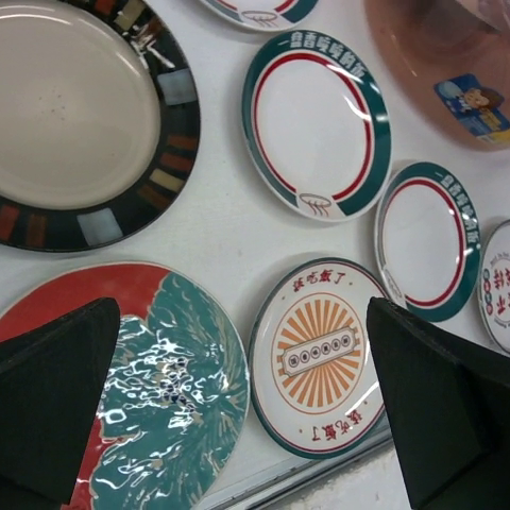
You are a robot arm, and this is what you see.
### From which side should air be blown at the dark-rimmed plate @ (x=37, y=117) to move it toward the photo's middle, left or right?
left

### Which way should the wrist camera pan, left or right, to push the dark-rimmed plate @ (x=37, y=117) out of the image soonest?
right

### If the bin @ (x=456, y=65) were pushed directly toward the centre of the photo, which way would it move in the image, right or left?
left

